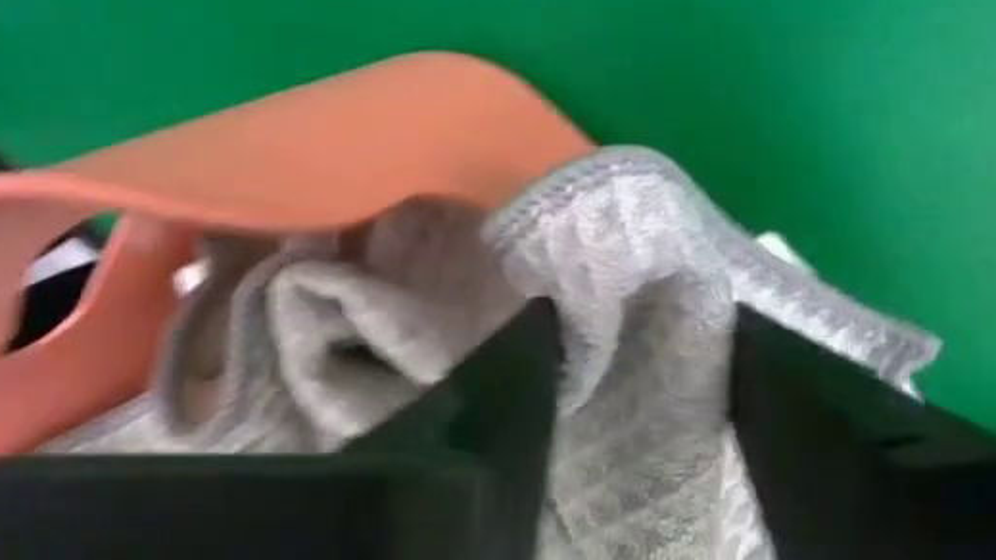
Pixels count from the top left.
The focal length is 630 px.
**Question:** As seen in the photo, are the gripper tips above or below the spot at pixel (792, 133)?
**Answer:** below

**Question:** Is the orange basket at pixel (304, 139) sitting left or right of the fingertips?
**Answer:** left

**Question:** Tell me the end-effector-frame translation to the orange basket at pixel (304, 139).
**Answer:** 5.9 cm to the left, 3.0 cm up, 1.2 cm forward

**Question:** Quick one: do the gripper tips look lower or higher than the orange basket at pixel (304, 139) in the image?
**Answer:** lower

